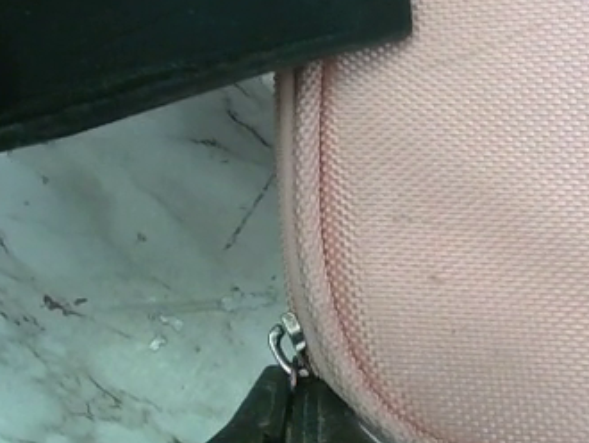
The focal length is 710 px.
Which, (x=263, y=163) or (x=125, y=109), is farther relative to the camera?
(x=263, y=163)

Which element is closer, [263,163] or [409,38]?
[409,38]

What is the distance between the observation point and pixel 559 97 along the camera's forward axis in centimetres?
11.7

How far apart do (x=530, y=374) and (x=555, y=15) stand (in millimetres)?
60

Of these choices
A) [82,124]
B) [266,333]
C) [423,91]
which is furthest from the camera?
[266,333]

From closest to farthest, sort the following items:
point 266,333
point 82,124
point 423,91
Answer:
point 82,124
point 423,91
point 266,333

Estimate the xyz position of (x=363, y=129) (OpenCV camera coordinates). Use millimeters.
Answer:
(12, -16, 126)

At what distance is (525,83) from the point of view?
0.12 meters

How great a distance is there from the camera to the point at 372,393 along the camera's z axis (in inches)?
4.80

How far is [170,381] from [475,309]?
125 millimetres

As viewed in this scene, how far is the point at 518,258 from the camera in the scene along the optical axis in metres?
0.12

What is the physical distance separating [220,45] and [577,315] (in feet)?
0.24

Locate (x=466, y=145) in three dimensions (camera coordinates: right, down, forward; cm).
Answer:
(2.9, -1.3, 12.0)

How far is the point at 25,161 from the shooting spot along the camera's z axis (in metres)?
0.23

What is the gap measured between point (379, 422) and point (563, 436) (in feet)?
0.10

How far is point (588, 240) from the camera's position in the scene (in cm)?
11.3

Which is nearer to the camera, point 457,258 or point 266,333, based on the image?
point 457,258

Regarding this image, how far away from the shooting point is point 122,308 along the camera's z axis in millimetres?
220

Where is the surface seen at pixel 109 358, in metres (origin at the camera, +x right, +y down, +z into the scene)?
(-0.057, 0.043, 0.219)

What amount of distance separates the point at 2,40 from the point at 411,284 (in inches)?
2.84

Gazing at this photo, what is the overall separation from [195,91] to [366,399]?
59mm

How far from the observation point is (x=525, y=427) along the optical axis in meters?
0.11

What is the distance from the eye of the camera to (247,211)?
0.713ft
